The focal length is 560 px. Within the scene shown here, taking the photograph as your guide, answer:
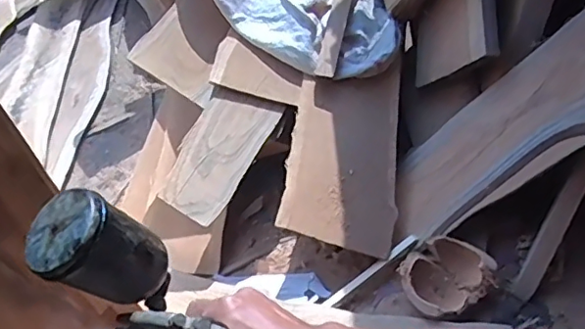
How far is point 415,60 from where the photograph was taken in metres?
1.076

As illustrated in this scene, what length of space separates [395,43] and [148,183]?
1.721 feet

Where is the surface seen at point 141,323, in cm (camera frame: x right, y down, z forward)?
(-13.6, 14.3, 51.6)

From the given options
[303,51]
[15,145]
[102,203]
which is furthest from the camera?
[303,51]

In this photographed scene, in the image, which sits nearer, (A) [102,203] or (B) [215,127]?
(A) [102,203]

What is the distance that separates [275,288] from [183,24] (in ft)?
1.587

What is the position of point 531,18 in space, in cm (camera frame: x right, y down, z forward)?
(37.5, -23.0, 87.1)

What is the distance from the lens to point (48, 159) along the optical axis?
3.864 ft

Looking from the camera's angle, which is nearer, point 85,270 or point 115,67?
point 85,270

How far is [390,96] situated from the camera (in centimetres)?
102.5

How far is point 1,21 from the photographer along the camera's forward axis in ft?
4.794

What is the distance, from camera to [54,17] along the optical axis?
57.12 inches

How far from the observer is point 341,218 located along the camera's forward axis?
908 mm

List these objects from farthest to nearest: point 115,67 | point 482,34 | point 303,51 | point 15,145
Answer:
point 115,67
point 303,51
point 482,34
point 15,145

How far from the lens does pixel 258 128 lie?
945 millimetres

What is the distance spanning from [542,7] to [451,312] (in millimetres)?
479

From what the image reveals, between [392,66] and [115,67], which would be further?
[115,67]

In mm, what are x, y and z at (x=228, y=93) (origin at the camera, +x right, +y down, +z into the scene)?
(-109, -122, 960)

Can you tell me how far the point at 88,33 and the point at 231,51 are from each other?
0.628 m

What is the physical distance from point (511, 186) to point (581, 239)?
153mm

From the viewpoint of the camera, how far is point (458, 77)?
999mm

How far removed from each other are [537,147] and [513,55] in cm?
20.5

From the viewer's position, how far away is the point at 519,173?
0.814 metres
